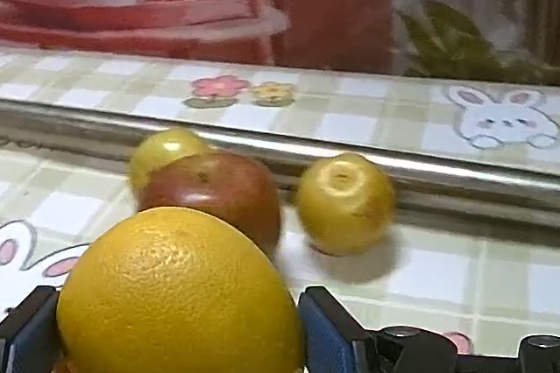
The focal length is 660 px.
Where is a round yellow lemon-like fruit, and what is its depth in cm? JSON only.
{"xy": [174, 315], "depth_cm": 11.8}
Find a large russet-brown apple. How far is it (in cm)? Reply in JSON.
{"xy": [228, 185], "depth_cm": 27.5}
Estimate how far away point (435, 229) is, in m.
0.309
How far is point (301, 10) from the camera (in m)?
0.676
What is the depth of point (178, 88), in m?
0.483
